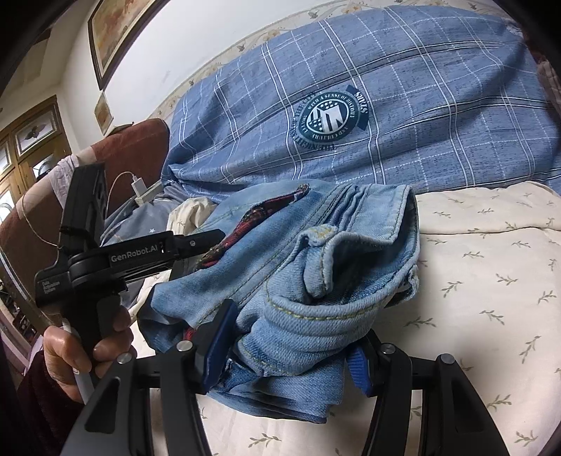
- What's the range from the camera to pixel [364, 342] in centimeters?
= 8.3
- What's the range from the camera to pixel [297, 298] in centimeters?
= 8.7
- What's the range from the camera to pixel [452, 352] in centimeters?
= 11.1
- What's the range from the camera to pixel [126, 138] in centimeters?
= 69.3
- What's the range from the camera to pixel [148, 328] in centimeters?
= 14.3
